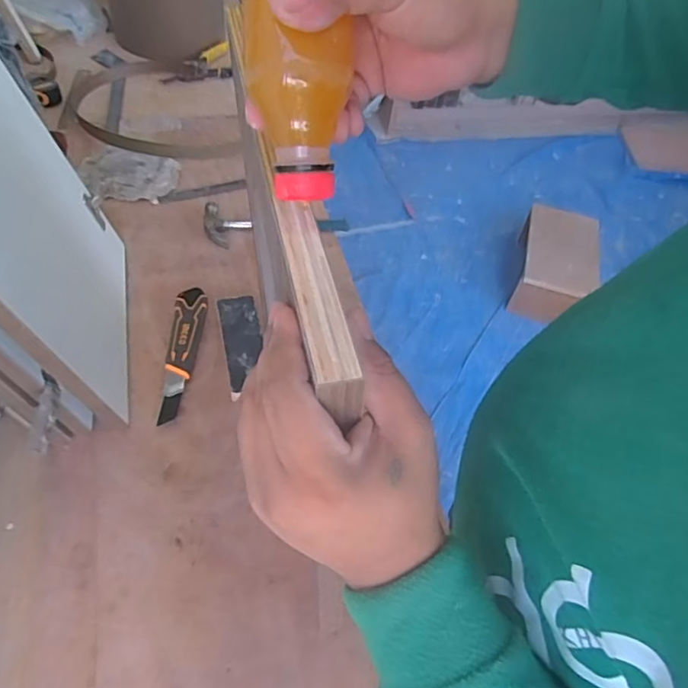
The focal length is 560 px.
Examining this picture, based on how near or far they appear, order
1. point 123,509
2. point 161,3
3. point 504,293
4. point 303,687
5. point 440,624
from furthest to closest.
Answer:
point 504,293
point 161,3
point 123,509
point 303,687
point 440,624

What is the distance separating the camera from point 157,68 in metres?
1.278

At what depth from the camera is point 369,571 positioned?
257 mm

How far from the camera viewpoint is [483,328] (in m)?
1.715

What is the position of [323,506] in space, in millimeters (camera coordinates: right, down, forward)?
(-8, 64, 227)

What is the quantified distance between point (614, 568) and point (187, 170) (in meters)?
1.020

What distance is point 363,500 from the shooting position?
0.234 m

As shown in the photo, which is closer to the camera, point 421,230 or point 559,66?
point 559,66

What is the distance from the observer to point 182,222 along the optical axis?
38.16 inches

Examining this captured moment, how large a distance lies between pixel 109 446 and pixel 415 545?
1.830 ft

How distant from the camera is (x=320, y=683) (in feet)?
1.855

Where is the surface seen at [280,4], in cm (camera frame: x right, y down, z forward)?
(-2.6, -14.0, 22.4)

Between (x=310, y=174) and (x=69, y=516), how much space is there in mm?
558

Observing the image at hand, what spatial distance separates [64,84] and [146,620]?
1255mm

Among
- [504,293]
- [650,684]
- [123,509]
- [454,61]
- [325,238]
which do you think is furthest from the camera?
[504,293]

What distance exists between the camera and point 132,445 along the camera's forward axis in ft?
2.320

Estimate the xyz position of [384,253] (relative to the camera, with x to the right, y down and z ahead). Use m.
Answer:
(0.135, -0.310, 1.875)

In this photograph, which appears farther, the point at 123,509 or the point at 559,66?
the point at 123,509

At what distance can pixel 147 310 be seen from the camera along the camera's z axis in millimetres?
842

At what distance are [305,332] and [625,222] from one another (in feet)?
6.989

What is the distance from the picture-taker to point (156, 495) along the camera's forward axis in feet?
2.196

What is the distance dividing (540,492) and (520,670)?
0.247 feet

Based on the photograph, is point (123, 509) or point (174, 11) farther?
point (174, 11)
